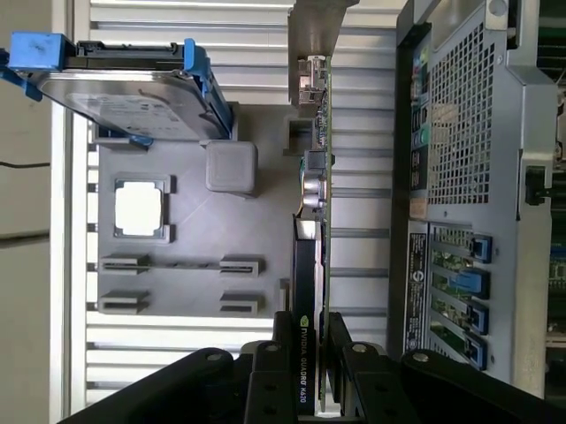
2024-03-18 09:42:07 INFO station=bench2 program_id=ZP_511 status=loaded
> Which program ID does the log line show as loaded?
ZP_511
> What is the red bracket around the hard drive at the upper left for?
The bracket is blue, not red; it seems to hold the drive.
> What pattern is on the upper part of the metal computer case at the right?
a grid of small holes
> What's the range from the camera to the spot at (124, 98), in centimeters? No need to be exact.
22 cm.
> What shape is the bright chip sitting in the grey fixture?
Square
